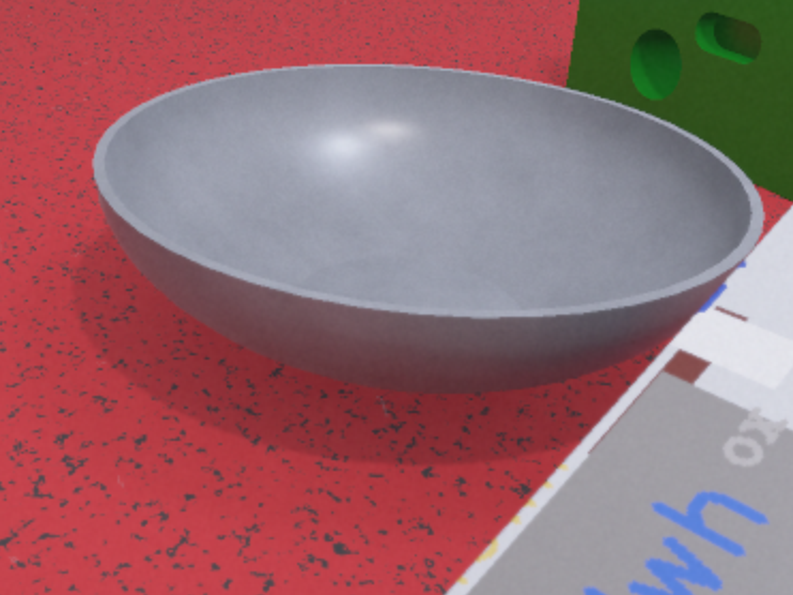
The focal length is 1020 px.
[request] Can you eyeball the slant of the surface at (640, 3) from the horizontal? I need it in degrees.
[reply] 90°
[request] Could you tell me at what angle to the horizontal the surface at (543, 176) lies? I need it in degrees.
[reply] 44°
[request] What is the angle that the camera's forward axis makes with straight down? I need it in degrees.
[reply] 61°
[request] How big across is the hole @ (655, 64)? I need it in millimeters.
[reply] 31 mm
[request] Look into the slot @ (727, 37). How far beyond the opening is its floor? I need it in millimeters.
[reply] 11 mm
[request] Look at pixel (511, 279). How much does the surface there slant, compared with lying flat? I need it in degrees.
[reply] 26°
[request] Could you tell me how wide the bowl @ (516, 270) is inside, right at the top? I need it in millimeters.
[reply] 172 mm
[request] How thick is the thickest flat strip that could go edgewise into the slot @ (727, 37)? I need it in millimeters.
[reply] 16 mm
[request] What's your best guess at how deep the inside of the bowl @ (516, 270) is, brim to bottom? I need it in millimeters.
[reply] 50 mm
